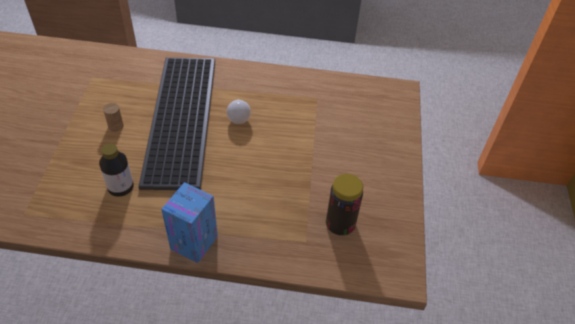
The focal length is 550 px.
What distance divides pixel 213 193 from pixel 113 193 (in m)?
0.21

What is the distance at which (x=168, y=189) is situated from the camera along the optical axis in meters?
1.15

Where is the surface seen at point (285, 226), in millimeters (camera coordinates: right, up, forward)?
(-3, -130, 1109)

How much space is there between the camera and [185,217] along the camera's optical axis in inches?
37.49

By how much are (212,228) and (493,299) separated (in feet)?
3.81

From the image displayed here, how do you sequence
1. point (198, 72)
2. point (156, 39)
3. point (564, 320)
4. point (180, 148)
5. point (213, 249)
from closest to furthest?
point (213, 249) < point (180, 148) < point (198, 72) < point (564, 320) < point (156, 39)

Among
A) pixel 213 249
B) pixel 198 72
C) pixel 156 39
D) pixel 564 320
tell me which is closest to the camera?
pixel 213 249

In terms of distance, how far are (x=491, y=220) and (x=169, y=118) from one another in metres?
1.31

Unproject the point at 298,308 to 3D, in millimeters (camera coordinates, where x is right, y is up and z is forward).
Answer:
(35, -470, 1751)

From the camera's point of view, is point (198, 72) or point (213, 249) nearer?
point (213, 249)

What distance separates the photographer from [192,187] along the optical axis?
1.00 metres

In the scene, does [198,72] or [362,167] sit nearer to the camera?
[362,167]

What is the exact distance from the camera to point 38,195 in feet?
3.73

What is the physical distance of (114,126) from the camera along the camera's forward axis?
1.25 meters

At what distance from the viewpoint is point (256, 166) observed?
1.21 metres

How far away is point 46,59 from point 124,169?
1.737 feet

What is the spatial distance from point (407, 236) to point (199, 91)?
24.03 inches

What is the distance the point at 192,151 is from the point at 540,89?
1.23 m

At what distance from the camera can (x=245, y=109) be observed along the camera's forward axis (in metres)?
1.26

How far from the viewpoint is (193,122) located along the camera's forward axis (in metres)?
1.27

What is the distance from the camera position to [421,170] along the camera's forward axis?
1.22 metres

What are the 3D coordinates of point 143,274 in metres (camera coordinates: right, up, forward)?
(-0.478, -0.373, 1.810)

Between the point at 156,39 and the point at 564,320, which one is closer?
the point at 564,320
